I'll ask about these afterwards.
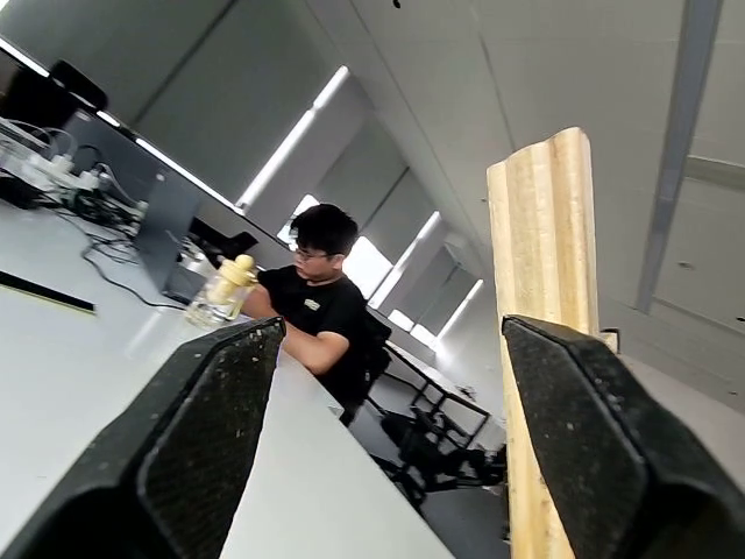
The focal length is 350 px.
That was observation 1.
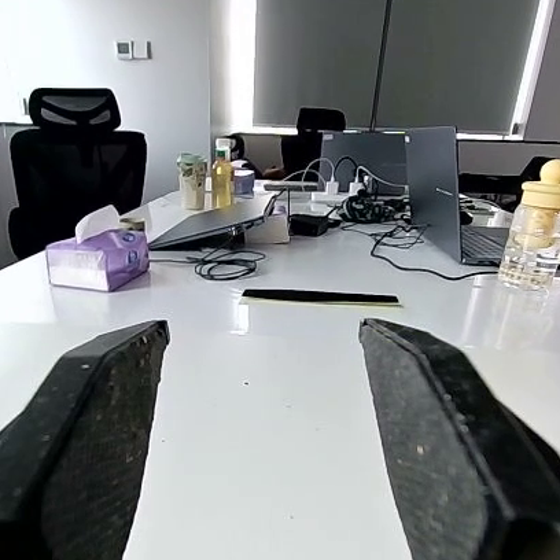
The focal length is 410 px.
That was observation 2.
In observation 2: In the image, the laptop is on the right.
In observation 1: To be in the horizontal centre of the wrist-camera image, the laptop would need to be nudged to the right.
